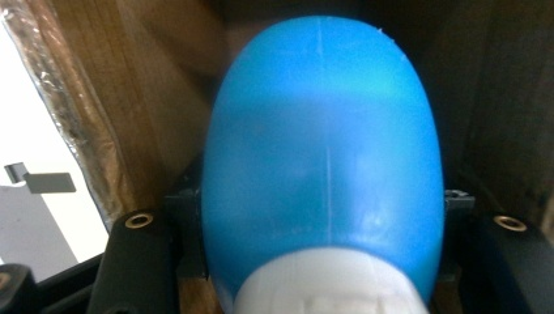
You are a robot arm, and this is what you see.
how far between the spot at (107, 141) and the spot at (473, 38)
(A) 5.1 centimeters (B) 9.8 centimeters

(B)

How far apart are the spot at (105, 56) and the spot at (535, 15) in real space, point to point?
(A) 9.3 centimeters (B) 16.4 centimeters

(A)

distance from camera to the spot at (107, 141)?
(A) 6.1 centimeters (B) 12.4 centimeters

(A)

Judging from the image, how far is the spot at (69, 80) from the spot at (72, 170)?
(A) 13.6 centimeters (B) 51.6 centimeters (C) 26.5 centimeters

(C)

Find which of the spot at (149, 73) and the spot at (72, 170) lies farther from the camera.
(A) the spot at (149, 73) (B) the spot at (72, 170)

(B)

Nearer to camera: the spot at (69, 80), or the spot at (473, 38)?
(A) the spot at (69, 80) (B) the spot at (473, 38)

(A)

